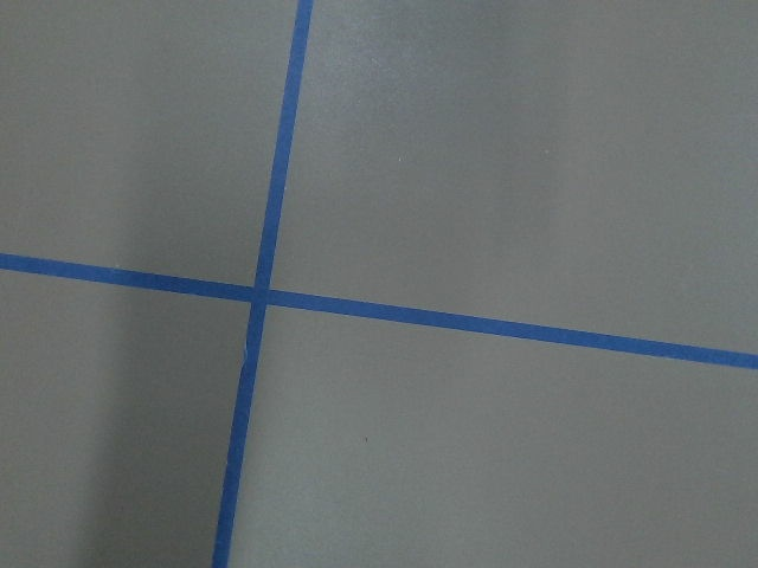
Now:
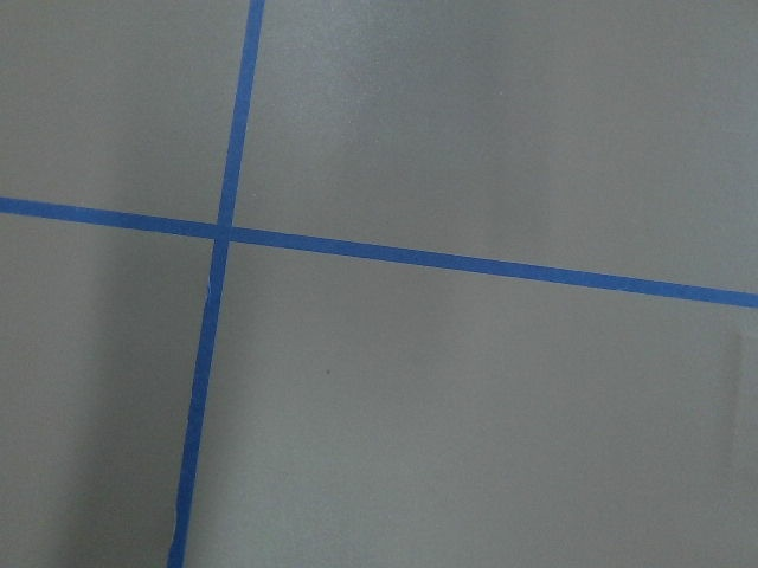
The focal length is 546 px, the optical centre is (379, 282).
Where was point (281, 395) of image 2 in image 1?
[317, 463]
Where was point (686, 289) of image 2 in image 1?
[733, 357]
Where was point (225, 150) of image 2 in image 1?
[263, 211]
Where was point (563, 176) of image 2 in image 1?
[608, 239]
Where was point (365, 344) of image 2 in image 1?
[403, 411]
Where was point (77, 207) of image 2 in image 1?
[112, 268]
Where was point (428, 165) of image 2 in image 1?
[470, 226]
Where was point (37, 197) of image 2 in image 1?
[72, 257]
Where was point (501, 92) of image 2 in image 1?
[546, 151]
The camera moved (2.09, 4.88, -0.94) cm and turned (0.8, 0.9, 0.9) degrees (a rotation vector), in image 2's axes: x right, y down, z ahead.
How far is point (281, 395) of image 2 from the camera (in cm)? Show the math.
In image 1: (317, 463)
Lens distortion: small
Corrected for the turn = (317, 463) rotated by (-0.8, -0.9, -0.9) degrees = (311, 473)
Parallax in y = 473 - 395 = 78 px
Pixels from centre = 473 - 282 = 191 px
Depth = (focal length × move down - pixels from centre × move ahead) / parallax = (546 × 4.88 - 191 × (-0.94)) / 78 = (2664.48 - (-179.54)) / 78 = 2844.02 / 78 = 36.5 cm
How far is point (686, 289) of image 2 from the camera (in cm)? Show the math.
In image 1: (733, 357)
Lens distortion: small
Corrected for the turn = (733, 357) rotated by (-0.8, -0.9, -0.9) degrees = (723, 359)
Parallax in y = 359 - 289 = 70 px
Pixels from centre = 359 - 282 = 77 px
Depth = (focal length × move down - pixels from centre × move ahead) / parallax = (546 × 4.88 - 77 × (-0.94)) / 70 = (2664.48 - (-72.38)) / 70 = 2736.86 / 70 = 39.1 cm
